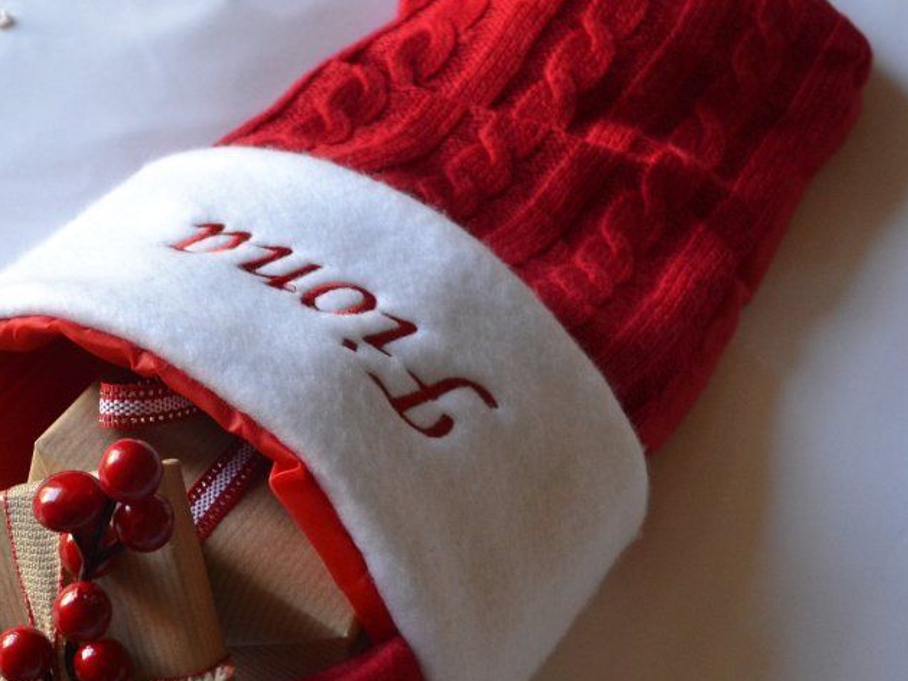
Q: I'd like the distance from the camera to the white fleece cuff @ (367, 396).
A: 60.7 centimeters
